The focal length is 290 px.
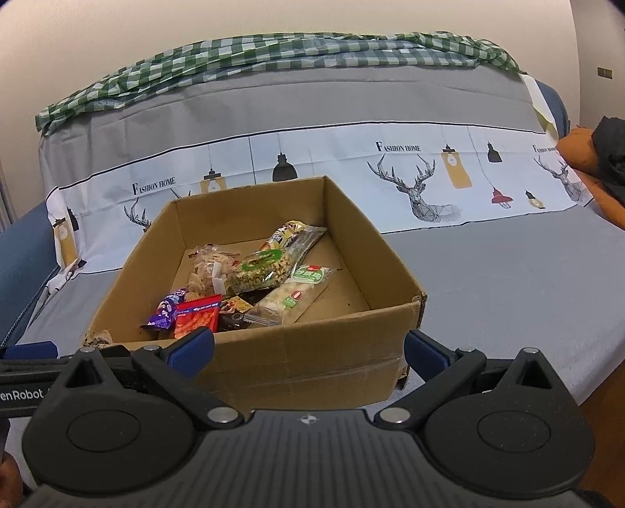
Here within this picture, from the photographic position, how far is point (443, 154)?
0.69 m

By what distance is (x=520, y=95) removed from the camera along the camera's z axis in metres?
0.74

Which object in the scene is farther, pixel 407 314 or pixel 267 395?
pixel 267 395

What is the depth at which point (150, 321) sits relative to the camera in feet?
0.98

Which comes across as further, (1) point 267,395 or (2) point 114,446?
(1) point 267,395

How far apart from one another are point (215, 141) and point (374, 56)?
48.7 centimetres

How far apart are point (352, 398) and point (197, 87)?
0.72 meters

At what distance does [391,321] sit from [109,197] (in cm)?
72.8

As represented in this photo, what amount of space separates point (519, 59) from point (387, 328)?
135.7 cm

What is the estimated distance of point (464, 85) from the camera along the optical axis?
0.70m

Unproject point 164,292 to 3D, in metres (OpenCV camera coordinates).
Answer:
(-0.212, 0.045, 0.390)

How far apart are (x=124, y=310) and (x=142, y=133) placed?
0.53 m

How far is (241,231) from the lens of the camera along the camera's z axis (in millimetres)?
518

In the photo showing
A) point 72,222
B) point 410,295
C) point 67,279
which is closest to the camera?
point 410,295

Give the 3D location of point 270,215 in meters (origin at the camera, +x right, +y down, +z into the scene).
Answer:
(-0.070, -0.081, 0.510)

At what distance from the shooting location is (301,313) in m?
0.34

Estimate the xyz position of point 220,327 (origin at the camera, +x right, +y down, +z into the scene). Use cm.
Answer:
(-10.4, 7.7, 32.5)

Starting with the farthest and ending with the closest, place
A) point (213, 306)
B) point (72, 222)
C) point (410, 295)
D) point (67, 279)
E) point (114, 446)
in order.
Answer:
point (72, 222) → point (67, 279) → point (213, 306) → point (410, 295) → point (114, 446)

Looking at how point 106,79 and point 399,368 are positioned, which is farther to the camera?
point 106,79

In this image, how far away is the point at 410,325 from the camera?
0.21 metres

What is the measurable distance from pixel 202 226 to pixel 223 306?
20.9 centimetres

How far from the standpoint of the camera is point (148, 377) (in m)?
0.07

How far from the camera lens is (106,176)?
591 mm
